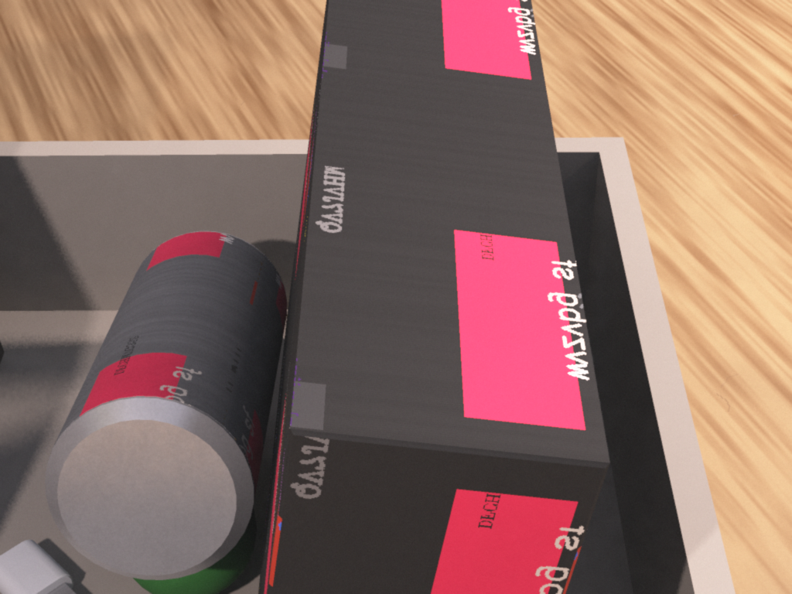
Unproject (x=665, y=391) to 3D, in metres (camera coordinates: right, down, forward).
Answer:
(0.078, 0.027, 0.393)

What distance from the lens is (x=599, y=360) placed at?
0.498 metres

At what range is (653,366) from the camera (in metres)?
0.402

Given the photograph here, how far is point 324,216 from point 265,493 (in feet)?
0.606

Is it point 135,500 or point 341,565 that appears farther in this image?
point 135,500

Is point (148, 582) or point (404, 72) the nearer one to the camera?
point (404, 72)

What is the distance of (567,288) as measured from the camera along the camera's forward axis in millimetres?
293

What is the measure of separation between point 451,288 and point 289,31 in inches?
18.67

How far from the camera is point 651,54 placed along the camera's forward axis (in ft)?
2.328

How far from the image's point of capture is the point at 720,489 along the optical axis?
1.528ft

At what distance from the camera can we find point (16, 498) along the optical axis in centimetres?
46.1

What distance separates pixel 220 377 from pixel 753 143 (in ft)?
1.191

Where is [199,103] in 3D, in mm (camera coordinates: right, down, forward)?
(-97, -95, 675)

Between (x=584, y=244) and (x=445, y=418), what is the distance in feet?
0.909

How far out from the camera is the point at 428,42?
37.2 cm

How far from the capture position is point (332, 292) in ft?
0.917

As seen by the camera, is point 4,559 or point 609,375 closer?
point 4,559
